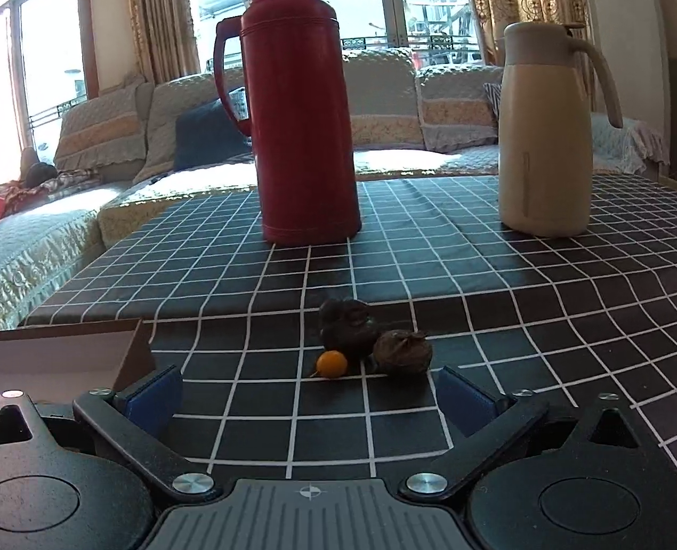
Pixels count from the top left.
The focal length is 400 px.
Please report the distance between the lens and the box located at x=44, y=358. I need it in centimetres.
26.7 cm
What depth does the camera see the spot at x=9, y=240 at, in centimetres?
98.9 cm
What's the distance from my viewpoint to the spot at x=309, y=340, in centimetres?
32.3 cm
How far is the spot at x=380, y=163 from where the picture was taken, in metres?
1.397 m
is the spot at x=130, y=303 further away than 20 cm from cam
yes
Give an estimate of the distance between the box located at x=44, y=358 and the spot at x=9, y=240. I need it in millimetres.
1126 mm
